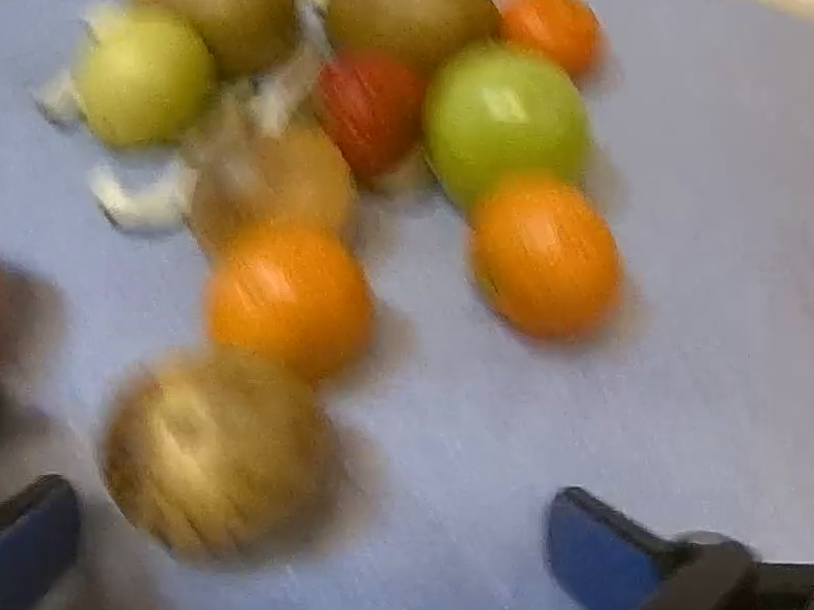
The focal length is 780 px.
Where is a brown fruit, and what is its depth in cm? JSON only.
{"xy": [217, 448], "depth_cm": 13.6}
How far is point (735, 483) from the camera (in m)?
0.153
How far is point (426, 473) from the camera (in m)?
0.162
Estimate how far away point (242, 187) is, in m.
0.189
